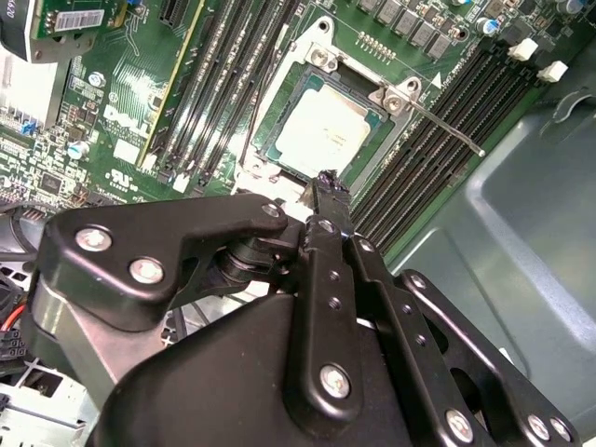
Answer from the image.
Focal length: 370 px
| point <548, 120> depth (from camera) | 19.2 cm |
| est. distance point <548, 120> to point <523, 29> | 5.0 cm |
| deeper object, point <115, 277> vs point <114, 42> | point <114, 42> |
